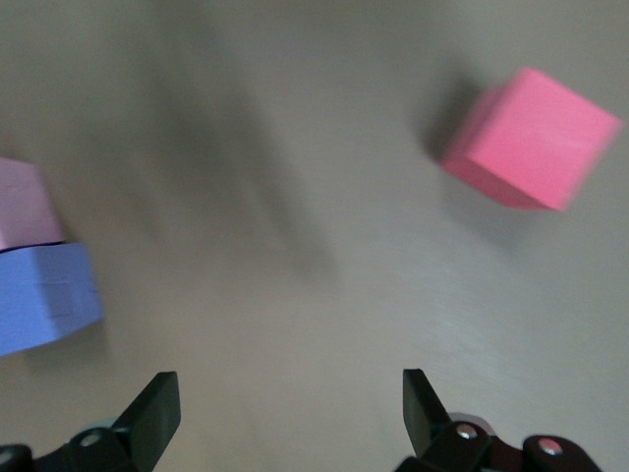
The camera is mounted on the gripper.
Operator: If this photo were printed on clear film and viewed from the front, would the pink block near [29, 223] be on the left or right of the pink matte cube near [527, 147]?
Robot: left
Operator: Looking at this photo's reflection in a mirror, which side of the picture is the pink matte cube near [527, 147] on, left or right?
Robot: left
